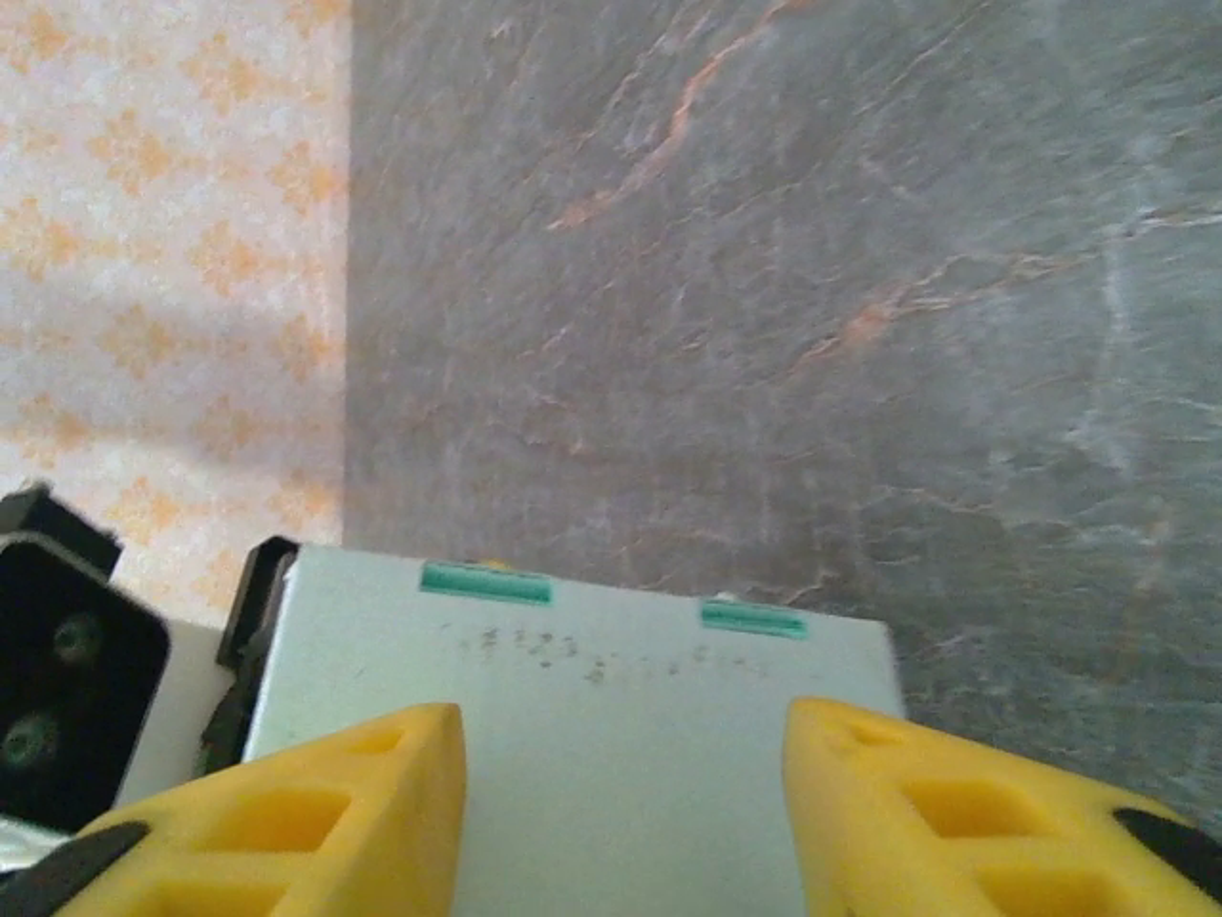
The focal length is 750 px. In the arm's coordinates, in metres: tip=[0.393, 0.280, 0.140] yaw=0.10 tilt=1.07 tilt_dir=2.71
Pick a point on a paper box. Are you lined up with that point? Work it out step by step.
Paper box: pixel (571, 688)
Going straight down, the gripper lands at: (1092, 618)
Offset right in the image ≈ -0.016 m
Offset up in the image ≈ 0.002 m
Image right, in the arm's axes = (cos(yaw), sin(yaw)) = (cos(0.10), sin(0.10)) = (0.995, 0.100)
Image up, in the arm's axes = (-sin(yaw), cos(yaw)) = (-0.100, 0.995)
Move = offset right · image right + offset up · image up = -0.016 · (0.995, 0.100) + 0.002 · (-0.100, 0.995) = (-0.016, 0.000) m
Goal = tip + move = (0.393, 0.280) + (-0.016, 0.000) = (0.377, 0.280) m
Length of the move = √((-0.016)² + 0.000²) = 0.016 m
Lined up (within 0.02 m)? 0.016 < 0.02, so yes
